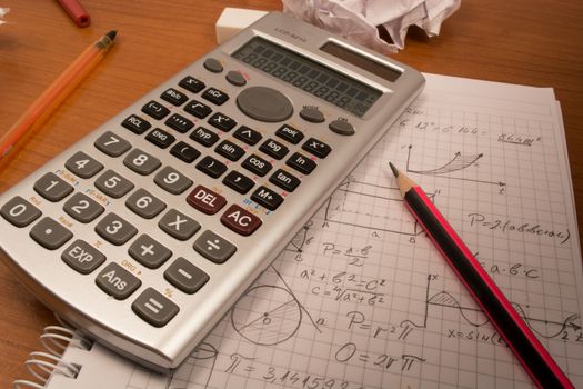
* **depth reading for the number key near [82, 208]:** 283 millimeters
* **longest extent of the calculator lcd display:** 61 millimeters
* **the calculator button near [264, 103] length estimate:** 23 millimeters
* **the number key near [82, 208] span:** 13 millimeters
